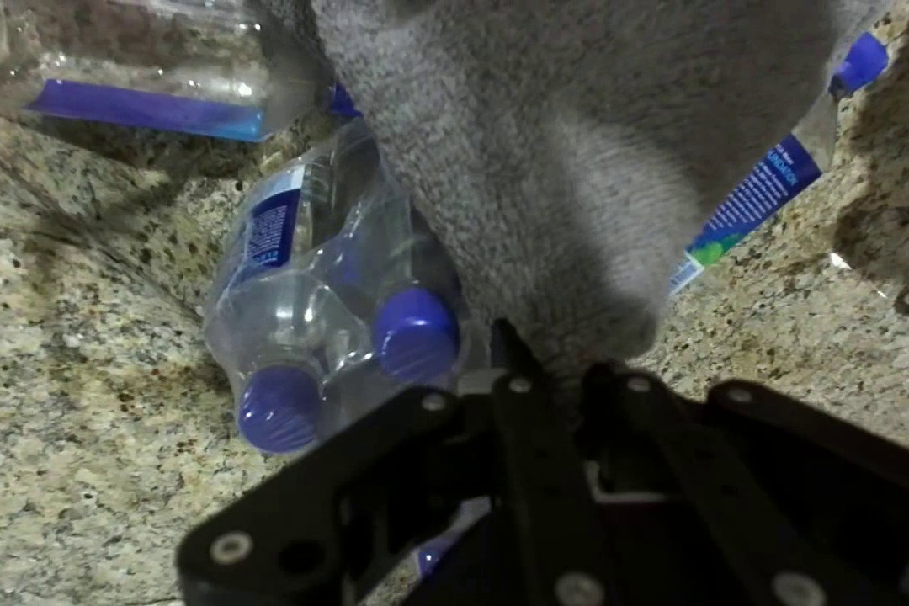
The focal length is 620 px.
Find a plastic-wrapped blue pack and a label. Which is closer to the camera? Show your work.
Plastic-wrapped blue pack: pixel (338, 326), depth ≈ 24.3 cm
Label: pixel (69, 99), depth ≈ 29.6 cm
Compare the depths: 24.3 < 29.6
Answer: plastic-wrapped blue pack
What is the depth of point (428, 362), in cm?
21.8
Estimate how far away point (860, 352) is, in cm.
49.3
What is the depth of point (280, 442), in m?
0.232
